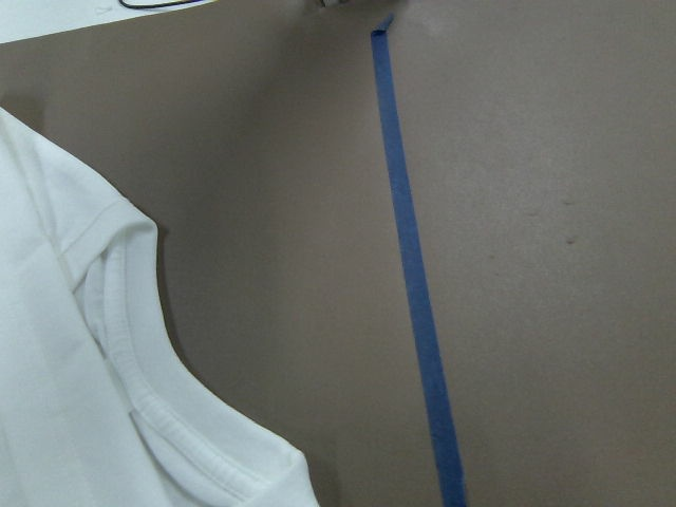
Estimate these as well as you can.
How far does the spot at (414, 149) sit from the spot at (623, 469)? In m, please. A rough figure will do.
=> about 0.17 m
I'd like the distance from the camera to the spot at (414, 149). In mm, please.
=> about 265 mm
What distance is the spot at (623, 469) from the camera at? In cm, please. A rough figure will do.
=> about 19 cm
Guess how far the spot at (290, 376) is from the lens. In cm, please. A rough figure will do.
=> about 22 cm
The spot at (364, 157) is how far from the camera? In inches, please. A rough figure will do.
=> about 11 in
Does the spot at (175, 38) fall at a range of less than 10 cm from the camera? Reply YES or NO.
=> NO
